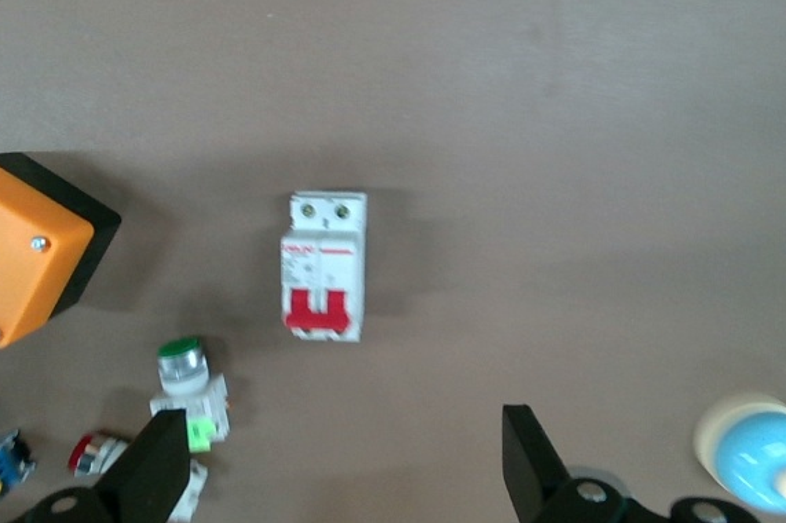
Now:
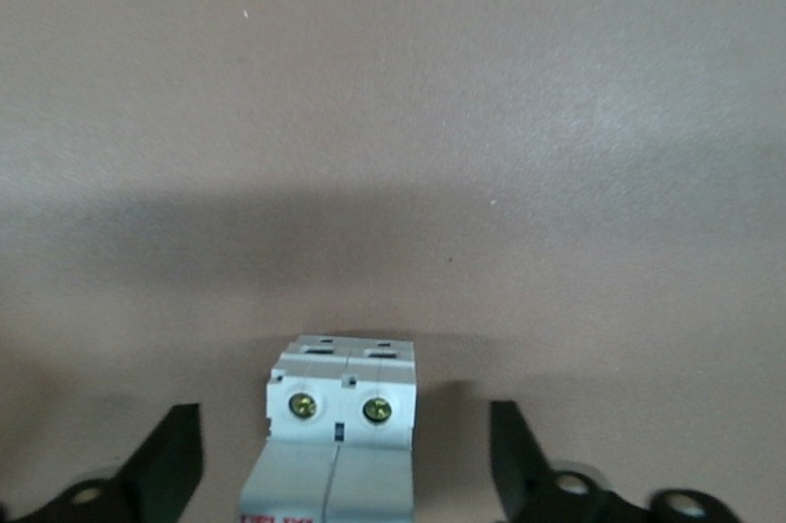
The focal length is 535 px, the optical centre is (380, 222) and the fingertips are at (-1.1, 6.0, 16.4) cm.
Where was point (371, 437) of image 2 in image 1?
[339, 225]
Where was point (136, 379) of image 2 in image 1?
[216, 213]
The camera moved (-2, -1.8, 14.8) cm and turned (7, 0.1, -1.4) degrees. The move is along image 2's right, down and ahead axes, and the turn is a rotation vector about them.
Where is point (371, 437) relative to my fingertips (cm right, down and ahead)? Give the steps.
In image 1: (339, 225)
Lens distortion: small
With the camera's turn undone = (339, 225) rotated by (-7, -0.1, 1.4) degrees = (337, 290)
Disparity in y = 290 − 437 = -147 px
Pixels from centre = 290 − 222 = 68 px
Depth = (focal length × move down − pixels from centre × move ahead) / disparity = (535 × (-1.8) − 68 × 14.8) / (-147) = (-963 − 1006.4) / (-147) = -1969.4 / (-147) = 13.4 cm
Right of the camera = (x − centre x) × depth / focal length = (371 − 380) × 13.4 / 535 = -0.2 cm
Down from the camera = (y − centre y) × depth / focal length = (437 − 222) × 13.4 / 535 = 5.4 cm
From the fingertips = (right, down, depth) − fingertips = (-0.2, 5.4, 13.4) − (-1.1, 6.0, 16.4) = (0.9, -0.6, -3.0) cm
Between the fingers? maybe
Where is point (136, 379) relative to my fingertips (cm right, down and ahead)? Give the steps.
In image 1: (216, 213)
Lens distortion: small
With the camera's turn undone = (216, 213) rotated by (-7, -0.1, 1.4) degrees = (214, 275)
Disparity in y = 275 − 379 = -104 px
Pixels from centre = 275 − 222 = 53 px
Depth = (focal length × move down − pixels from centre × move ahead) / disparity = (535 × (-1.8) − 53 × 14.8) / (-104) = (-963 − 784.4) / (-104) = -1747.4 / (-104) = 16.8 cm
Right of the camera = (x − centre x) × depth / focal length = (136 − 380) × 16.8 / 535 = -7.7 cm
Down from the camera = (y − centre y) × depth / focal length = (379 − 222) × 16.8 / 535 = 4.9 cm
From the fingertips = (right, down, depth) − fingertips = (-7.7, 4.9, 16.8) − (-1.1, 6.0, 16.4) = (-6.6, -1.1, 0.4) cm
Between the fingers? no
